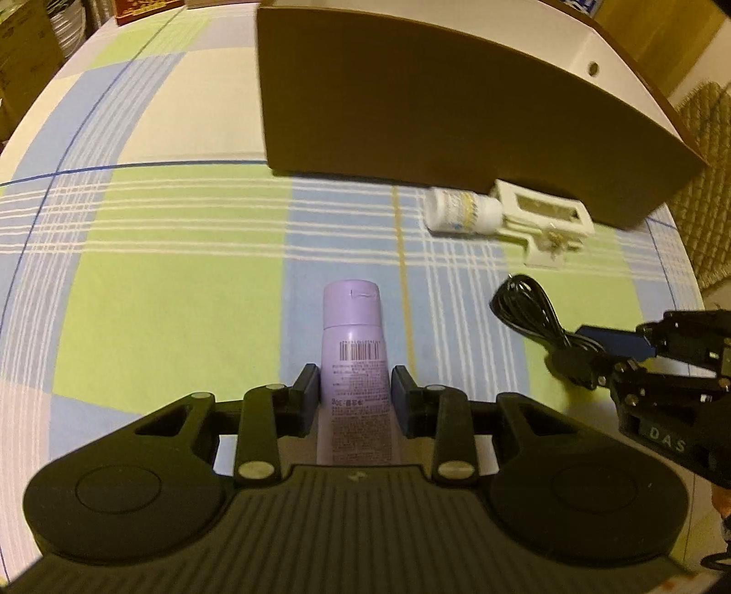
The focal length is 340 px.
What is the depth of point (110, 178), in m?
0.201
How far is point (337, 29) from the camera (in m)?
0.120
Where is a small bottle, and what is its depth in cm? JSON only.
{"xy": [462, 213], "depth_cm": 19.9}
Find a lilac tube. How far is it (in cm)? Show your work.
Location: (354, 366)
Edges: (321, 373), (388, 371)
Apparent size = sqrt((388 - 321)**2 + (373 - 371)**2) = 67 px
Actual size ~ 2.9 cm
Depth = focal length * actual size / apparent size = 340 * 2.9 / 67 = 14.7 cm
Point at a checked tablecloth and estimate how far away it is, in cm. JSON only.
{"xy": [174, 293], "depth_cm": 17.9}
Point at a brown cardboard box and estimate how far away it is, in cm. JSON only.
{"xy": [434, 105], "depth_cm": 16.2}
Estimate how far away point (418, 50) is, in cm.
13.0
